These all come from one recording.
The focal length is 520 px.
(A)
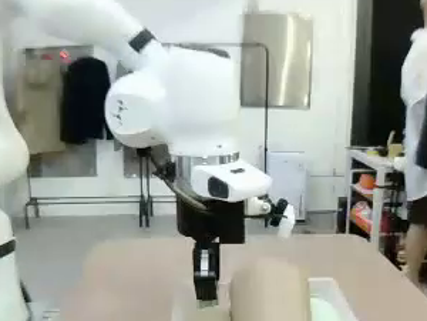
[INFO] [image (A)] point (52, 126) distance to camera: 386 centimetres
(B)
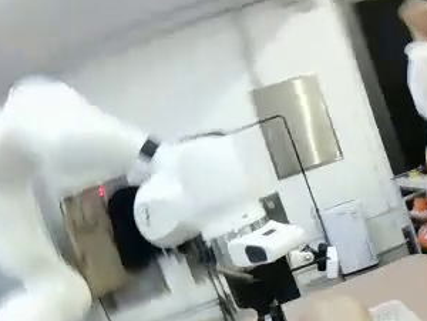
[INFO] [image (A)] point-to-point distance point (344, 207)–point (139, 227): 154 centimetres
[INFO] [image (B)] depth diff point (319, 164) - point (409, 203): 75 centimetres
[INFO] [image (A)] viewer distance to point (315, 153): 423 centimetres
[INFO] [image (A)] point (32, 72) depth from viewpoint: 378 centimetres
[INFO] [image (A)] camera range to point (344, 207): 358 centimetres
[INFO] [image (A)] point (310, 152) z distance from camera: 422 centimetres
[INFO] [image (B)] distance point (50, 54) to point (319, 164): 228 centimetres
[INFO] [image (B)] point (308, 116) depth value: 417 centimetres
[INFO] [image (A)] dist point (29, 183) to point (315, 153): 235 centimetres
